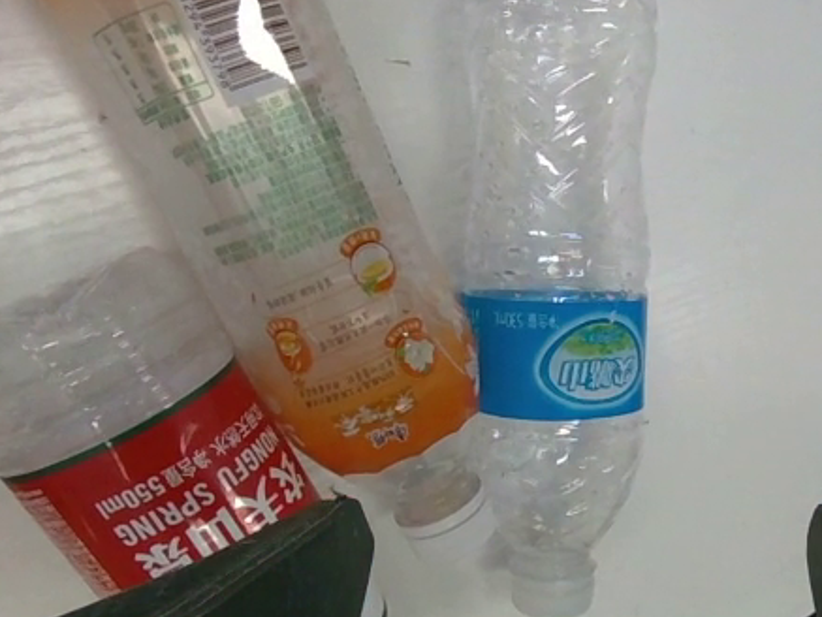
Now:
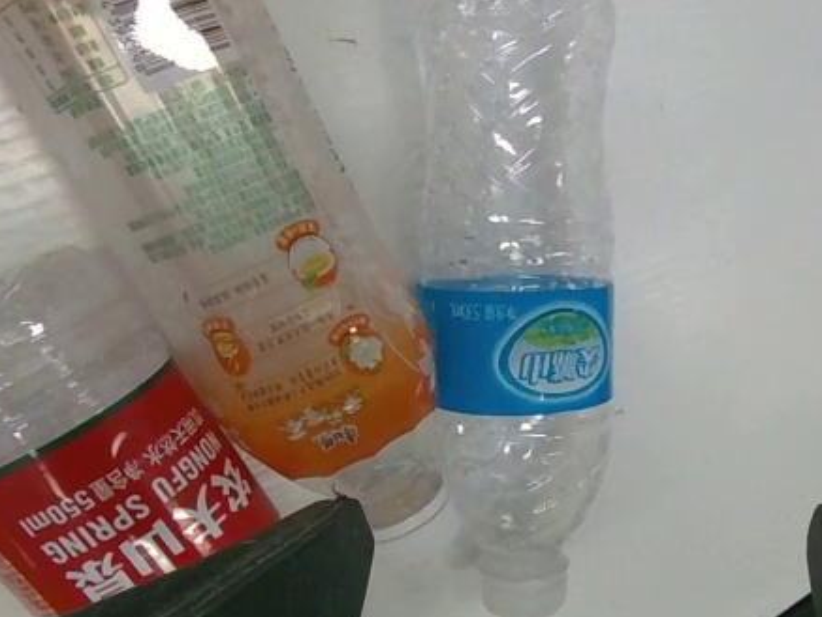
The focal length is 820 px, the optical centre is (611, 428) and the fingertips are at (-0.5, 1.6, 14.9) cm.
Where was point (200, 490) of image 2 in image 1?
[260, 480]
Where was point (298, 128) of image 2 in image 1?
[362, 143]
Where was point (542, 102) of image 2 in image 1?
[587, 124]
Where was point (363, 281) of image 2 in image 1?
[418, 287]
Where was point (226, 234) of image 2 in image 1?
[295, 239]
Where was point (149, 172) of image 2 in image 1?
[228, 180]
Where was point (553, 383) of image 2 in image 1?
[589, 390]
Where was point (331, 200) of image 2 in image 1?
[390, 211]
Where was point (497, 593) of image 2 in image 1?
[526, 593]
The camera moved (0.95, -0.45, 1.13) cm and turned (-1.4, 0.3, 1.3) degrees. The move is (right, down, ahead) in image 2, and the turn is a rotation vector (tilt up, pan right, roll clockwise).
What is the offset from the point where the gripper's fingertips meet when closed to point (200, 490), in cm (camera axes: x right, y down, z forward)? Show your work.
In image 1: (260, 480)
Lens distortion: small
Without the rotation = (260, 480) rotated by (1.4, -0.3, -1.3) degrees = (256, 468)
Shift in x = 256 - 200 = 56 px
Pixels from centre = 256 - 611 = -355 px
Depth = (focal length · move right - pixels from centre · move ahead) / shift = (820 · 0.95 - (-355) · 1.13) / 56 = (779 - (-401.15)) / 56 = 1180.15 / 56 = 21.1 cm
Right of the camera = (x - centre x) · depth / focal length = (200 - 611) · 21.1 / 820 = -10.6 cm
Down from the camera = (y - centre y) · depth / focal length = (490 - 428) · 21.1 / 820 = 1.6 cm
From the fingertips = (right, down, depth) - fingertips = (-10.6, 1.6, 21.1) - (-0.5, 1.6, 14.9) = (-10.1, 0.0, 6.2) cm
Between the fingers? no
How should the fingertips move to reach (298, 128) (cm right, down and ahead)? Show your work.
In image 1: (362, 143)
Lens distortion: small
Without the rotation = (362, 143) rotated by (1.4, -0.3, -1.3) degrees = (348, 126)
Shift in x = 348 - 298 = 50 px
Pixels from centre = 348 - 611 = -263 px
Depth = (focal length · move right - pixels from centre · move ahead) / shift = (820 · 0.95 - (-263) · 1.13) / 50 = (779 - (-297.19)) / 50 = 1076.19 / 50 = 21.5 cm
Right of the camera = (x - centre x) · depth / focal length = (298 - 611) · 21.5 / 820 = -8.2 cm
Down from the camera = (y - centre y) · depth / focal length = (128 - 428) · 21.5 / 820 = -7.9 cm
From the fingertips = (right, down, depth) - fingertips = (-8.2, -7.9, 21.5) - (-0.5, 1.6, 14.9) = (-7.7, -9.5, 6.6) cm
Between the fingers? no
